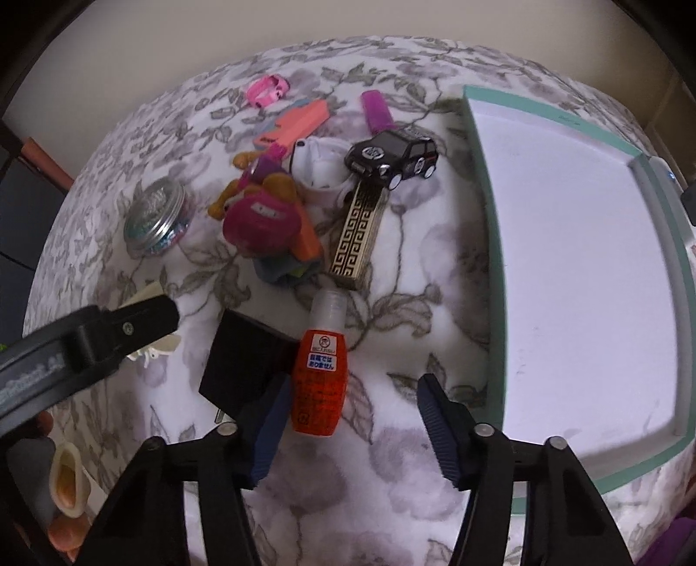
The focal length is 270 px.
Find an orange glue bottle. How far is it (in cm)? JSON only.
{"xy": [320, 374], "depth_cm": 12.4}
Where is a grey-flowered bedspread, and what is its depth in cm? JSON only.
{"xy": [361, 496], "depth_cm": 12.1}
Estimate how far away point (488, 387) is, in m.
0.125
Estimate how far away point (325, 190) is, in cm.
15.1
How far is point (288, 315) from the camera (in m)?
0.155
